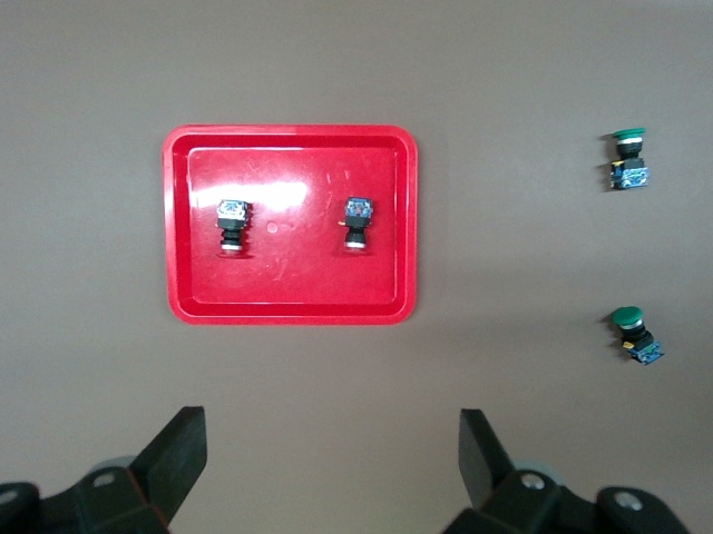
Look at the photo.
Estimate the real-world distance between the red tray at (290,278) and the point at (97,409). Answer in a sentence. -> The segment joining the red tray at (290,278) and the point at (97,409) has a length of 13.5 inches.
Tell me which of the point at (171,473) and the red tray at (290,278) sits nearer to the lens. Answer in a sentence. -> Of the point at (171,473) and the red tray at (290,278), nearest the camera position is the point at (171,473).
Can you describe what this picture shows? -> Seen from above, a red tray holds two small electronic-looking parts on a plain grey surface, with two similar green-topped parts to its right and black gripper fingers at the bottom edge.
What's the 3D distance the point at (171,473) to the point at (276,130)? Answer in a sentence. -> The vector from the point at (171,473) to the point at (276,130) has a length of 19.6 inches.
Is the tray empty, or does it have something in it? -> It has something in it.
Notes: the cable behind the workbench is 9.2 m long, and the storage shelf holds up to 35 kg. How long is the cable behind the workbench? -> 9.2 m
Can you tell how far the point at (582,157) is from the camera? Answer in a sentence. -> The point at (582,157) lies at roughly 23.6 inches from the camera.
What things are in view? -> A red tray, four small parts with black and blue sections, and black gripper fingers are in view on a grey surface.
